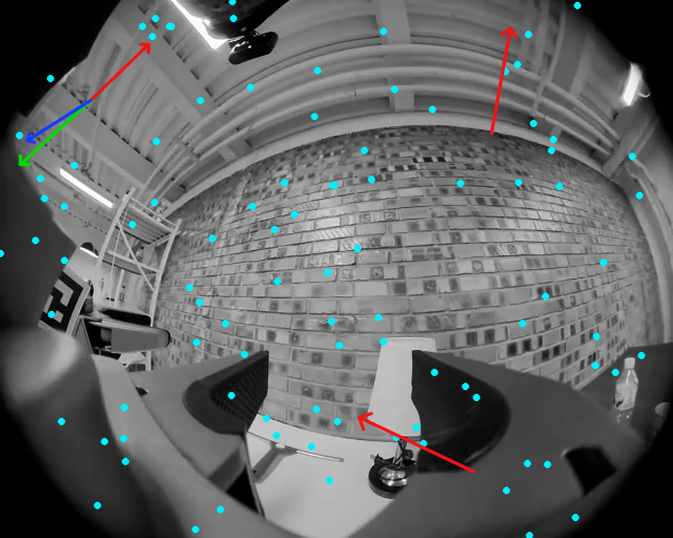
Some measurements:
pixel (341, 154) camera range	85.4 cm
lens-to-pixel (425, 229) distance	56.5 cm
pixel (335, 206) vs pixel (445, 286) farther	pixel (335, 206)
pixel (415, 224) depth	58.4 cm
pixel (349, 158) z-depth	81.6 cm
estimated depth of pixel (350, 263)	60.1 cm
